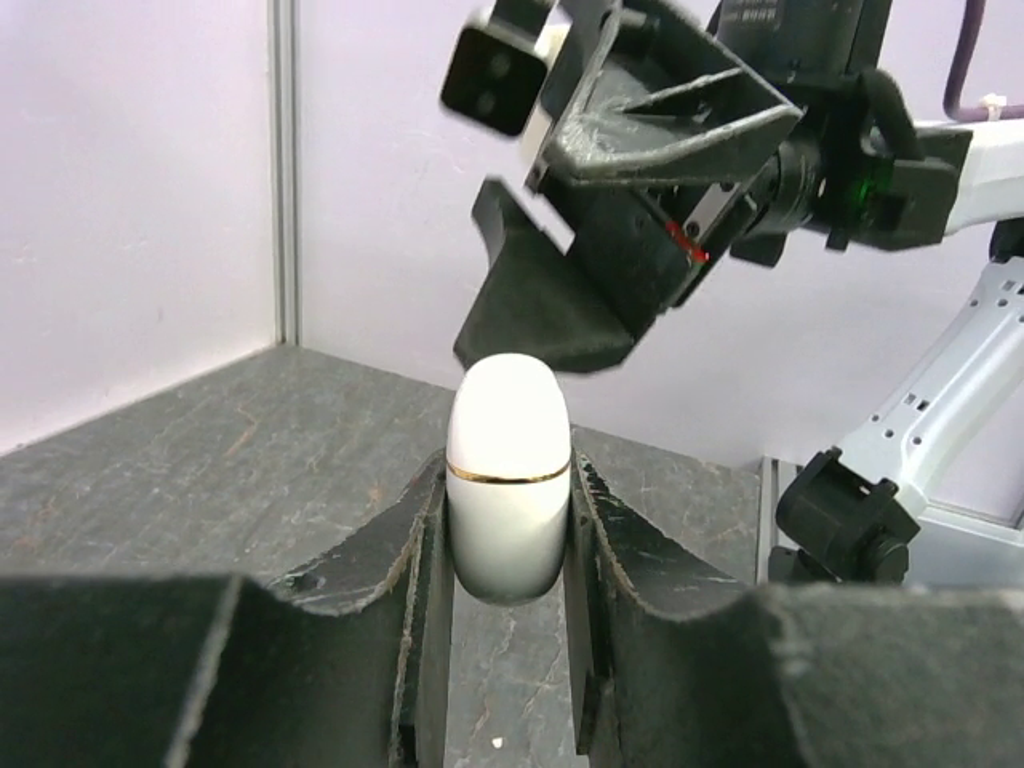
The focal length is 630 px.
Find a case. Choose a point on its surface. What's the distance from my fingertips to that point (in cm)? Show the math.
Where the fingertips would meet: at (514, 465), depth ≈ 14.9 cm
Case: at (509, 471), depth ≈ 10.4 cm
Ahead = object depth - fingertip depth = 10.4 - 14.9 = -4.5 cm
Right of the fingertips ≈ 0.0 cm
Down from the fingertips ≈ -0.5 cm
Straight-line distance = sqrt(ahead^2 + right^2 + down^2) = sqrt((-4.5)^2 + 0.0^2 + (-0.5)^2) = 4.5 cm
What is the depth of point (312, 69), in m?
0.834
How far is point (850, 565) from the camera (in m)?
0.439
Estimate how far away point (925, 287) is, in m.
0.669
